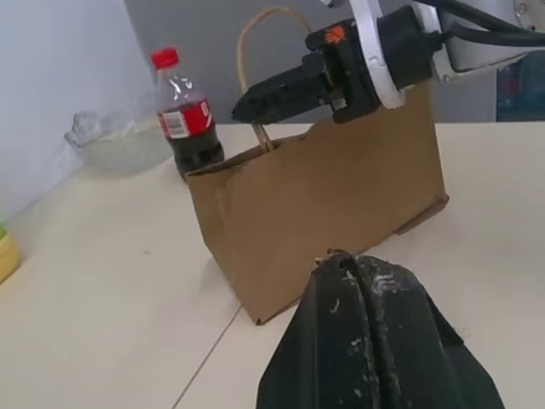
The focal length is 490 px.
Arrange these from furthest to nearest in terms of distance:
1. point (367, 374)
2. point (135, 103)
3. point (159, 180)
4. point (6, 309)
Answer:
point (135, 103)
point (159, 180)
point (6, 309)
point (367, 374)

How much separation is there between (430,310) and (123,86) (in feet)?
2.69

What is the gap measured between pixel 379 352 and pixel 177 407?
0.31 metres

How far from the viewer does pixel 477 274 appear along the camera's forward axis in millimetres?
368

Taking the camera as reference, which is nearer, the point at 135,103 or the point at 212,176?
the point at 212,176

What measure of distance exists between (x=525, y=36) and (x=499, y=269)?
0.662 ft

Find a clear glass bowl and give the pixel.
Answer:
(115, 134)

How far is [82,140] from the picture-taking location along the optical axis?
0.69 meters

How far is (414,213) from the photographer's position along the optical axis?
42.6 cm

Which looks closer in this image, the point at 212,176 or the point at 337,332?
the point at 337,332

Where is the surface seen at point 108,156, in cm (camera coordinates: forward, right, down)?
(66.9, -21.5, -6.2)

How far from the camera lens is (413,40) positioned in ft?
0.87

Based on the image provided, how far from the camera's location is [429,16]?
262mm

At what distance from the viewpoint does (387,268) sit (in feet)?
0.28

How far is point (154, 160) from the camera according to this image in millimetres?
685

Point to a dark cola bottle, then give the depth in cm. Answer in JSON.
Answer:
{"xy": [180, 117], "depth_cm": 55.4}

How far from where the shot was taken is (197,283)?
17.72 inches

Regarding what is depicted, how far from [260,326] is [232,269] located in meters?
0.06

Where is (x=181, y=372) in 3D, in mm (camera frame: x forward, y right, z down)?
(366, -68, 126)
